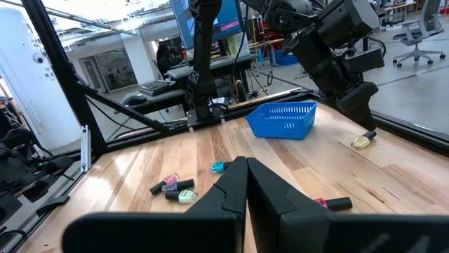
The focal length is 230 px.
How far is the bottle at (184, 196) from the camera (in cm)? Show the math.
Real size ~ 6.1 cm
Edge pixels: (165, 196), (197, 196)
Size in the image = 197 - 165 = 32 px
Distance from the camera = focal length * real size / size in the image = 230 * 6.1 / 32 = 43.8 cm
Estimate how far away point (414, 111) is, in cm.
232.9
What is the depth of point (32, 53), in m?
3.314
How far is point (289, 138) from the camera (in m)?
0.527
